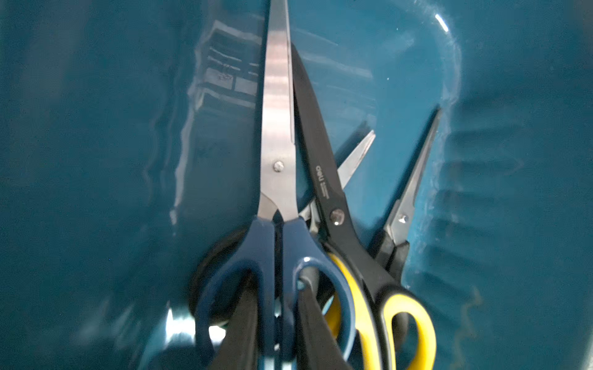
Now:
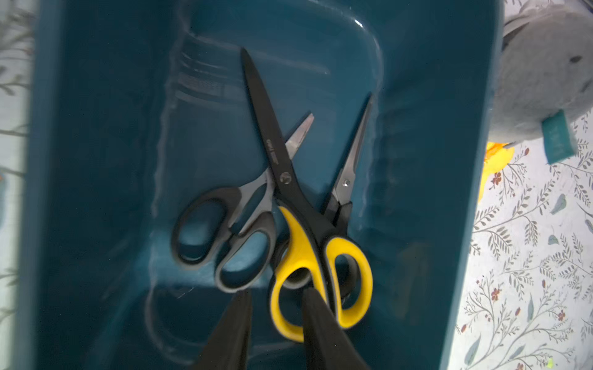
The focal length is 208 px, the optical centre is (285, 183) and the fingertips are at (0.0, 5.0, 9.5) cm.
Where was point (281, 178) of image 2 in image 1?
[332, 216]
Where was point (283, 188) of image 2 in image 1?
[333, 229]
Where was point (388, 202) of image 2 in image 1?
[452, 243]
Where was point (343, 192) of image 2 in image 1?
[399, 230]
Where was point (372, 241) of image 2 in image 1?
[430, 289]
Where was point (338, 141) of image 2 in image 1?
[397, 162]
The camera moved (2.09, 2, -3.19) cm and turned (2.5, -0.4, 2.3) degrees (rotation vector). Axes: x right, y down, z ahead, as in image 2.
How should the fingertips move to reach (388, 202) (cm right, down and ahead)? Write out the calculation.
Same point in image 1: (452, 243)
Lens distortion: small
With the camera's turn undone = (452, 243) rotated by (-2.5, 0.4, -2.3) degrees = (459, 246)
Shift in x = 459 - 388 = 71 px
Pixels from centre = 459 - 285 = 174 px
Depth = (focal length * move right - pixels from centre * move ahead) / shift = (208 * 2.09 - 174 * (-3.19)) / 71 = (434.72 - (-555.06)) / 71 = 989.78 / 71 = 13.9 cm
Right of the camera = (x - centre x) * depth / focal length = (388 - 285) * 13.9 / 208 = 6.9 cm
Down from the camera = (y - centre y) * depth / focal length = (202 - 183) * 13.9 / 208 = 1.3 cm
From the fingertips = (right, down, depth) - fingertips = (6.9, 1.3, 13.9) - (0.0, 5.0, 9.5) = (6.9, -3.7, 4.4) cm
Between the fingers? no
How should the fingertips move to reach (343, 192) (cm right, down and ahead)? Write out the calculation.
Same point in image 1: (399, 230)
Lens distortion: small
With the camera's turn undone = (399, 230) rotated by (-2.5, 0.4, -2.3) degrees = (404, 235)
Shift in x = 404 - 343 = 61 px
Pixels from centre = 404 - 285 = 119 px
Depth = (focal length * move right - pixels from centre * move ahead) / shift = (208 * 2.09 - 119 * (-3.19)) / 61 = (434.72 - (-379.61)) / 61 = 814.33 / 61 = 13.3 cm
Right of the camera = (x - centre x) * depth / focal length = (343 - 285) * 13.3 / 208 = 3.7 cm
Down from the camera = (y - centre y) * depth / focal length = (192 - 183) * 13.3 / 208 = 0.6 cm
From the fingertips = (right, down, depth) - fingertips = (3.7, 0.6, 13.3) - (0.0, 5.0, 9.5) = (3.7, -4.4, 3.8) cm
Between the fingers? no
